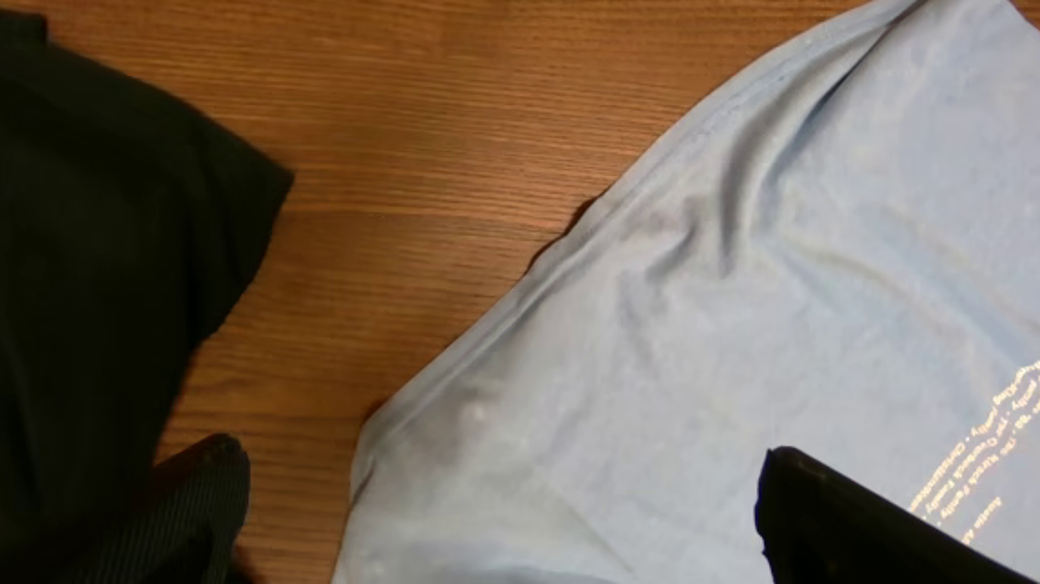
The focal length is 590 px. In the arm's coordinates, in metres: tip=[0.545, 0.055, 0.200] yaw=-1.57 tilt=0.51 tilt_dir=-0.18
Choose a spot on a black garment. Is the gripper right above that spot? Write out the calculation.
Black garment: pixel (102, 202)
Where the gripper would land: (463, 345)
Gap right in the picture ≈ -0.170 m
Gap up in the picture ≈ 0.068 m
Picture right, in the arm's axes = (cos(yaw), sin(yaw)) = (cos(-1.57), sin(-1.57)) = (0.001, -1.000)
Picture up, in the arm's axes = (-sin(yaw), cos(yaw)) = (1.000, 0.001)
Move = gap right × picture right + gap up × picture up = -0.170 × (0.001, -1.000) + 0.068 × (1.000, 0.001) = (0.068, 0.170) m
New position = tip + move = (0.545, 0.055) + (0.068, 0.170) = (0.613, 0.225) m
Distance to move = √(0.068² + 0.170²) = 0.183 m
Lined up (within 0.02 m)? 0.183 ≥ 0.02, so no
